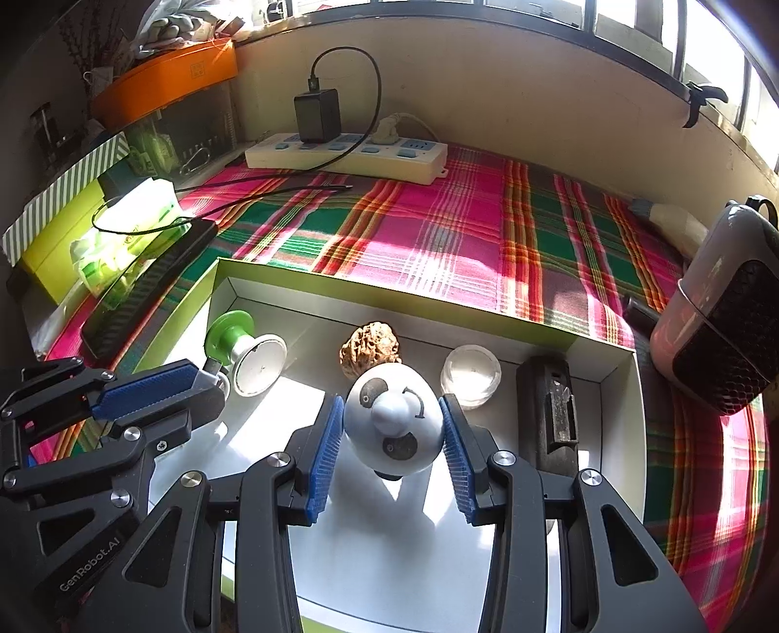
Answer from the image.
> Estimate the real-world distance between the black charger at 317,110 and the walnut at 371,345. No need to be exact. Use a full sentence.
The black charger at 317,110 and the walnut at 371,345 sit about 294 millimeters from each other.
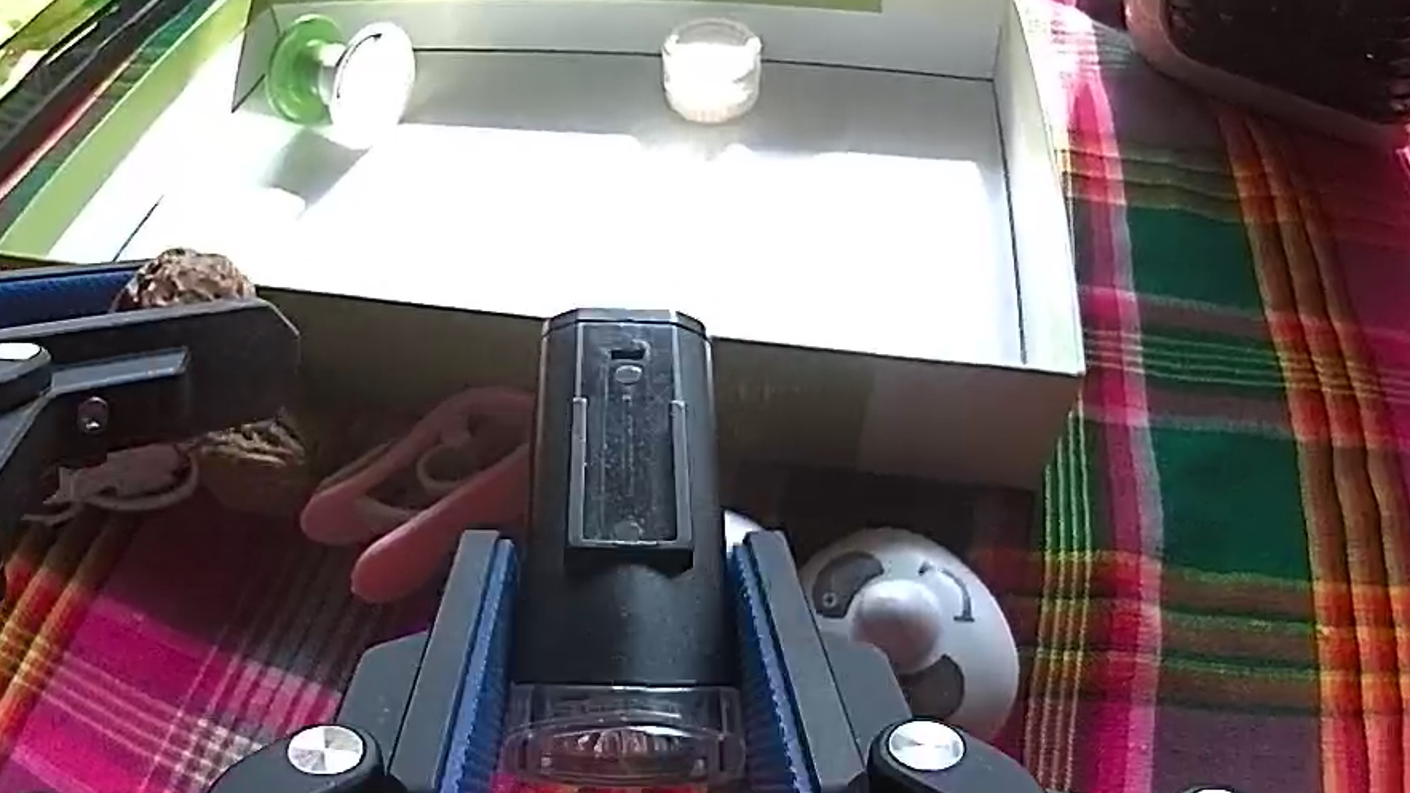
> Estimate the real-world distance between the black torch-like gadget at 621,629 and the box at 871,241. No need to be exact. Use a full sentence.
The black torch-like gadget at 621,629 and the box at 871,241 sit about 149 millimeters from each other.
